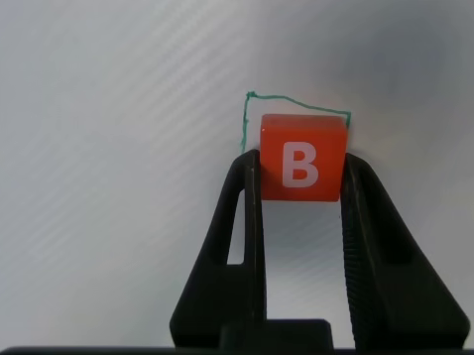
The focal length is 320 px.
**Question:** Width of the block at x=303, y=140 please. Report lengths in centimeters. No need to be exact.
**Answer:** 3 centimeters

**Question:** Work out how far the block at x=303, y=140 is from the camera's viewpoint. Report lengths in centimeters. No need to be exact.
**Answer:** 11 centimeters

